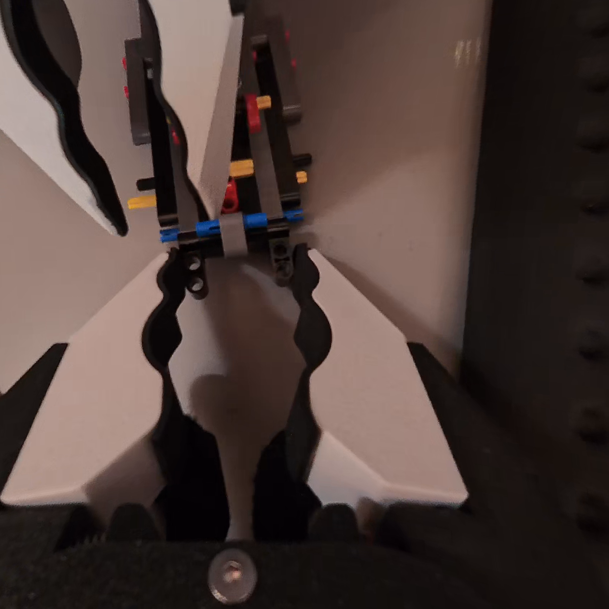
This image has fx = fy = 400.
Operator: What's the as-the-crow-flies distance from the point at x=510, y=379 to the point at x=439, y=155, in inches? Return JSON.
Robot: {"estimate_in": 3.4}
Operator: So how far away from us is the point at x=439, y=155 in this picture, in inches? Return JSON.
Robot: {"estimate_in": 6.4}
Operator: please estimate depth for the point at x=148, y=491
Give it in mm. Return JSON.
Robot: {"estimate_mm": 67}
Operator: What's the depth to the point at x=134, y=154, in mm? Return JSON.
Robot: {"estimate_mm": 170}
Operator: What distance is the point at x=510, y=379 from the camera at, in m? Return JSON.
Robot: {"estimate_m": 0.126}
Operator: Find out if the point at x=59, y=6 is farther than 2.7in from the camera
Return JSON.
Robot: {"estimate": true}
